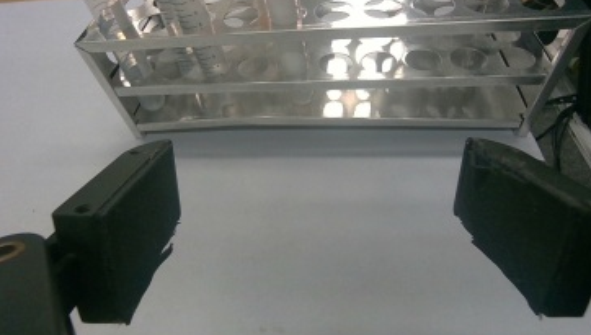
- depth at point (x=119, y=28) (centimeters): 18.2
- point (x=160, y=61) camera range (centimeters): 20.2
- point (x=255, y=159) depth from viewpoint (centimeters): 21.6
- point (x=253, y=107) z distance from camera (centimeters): 21.8
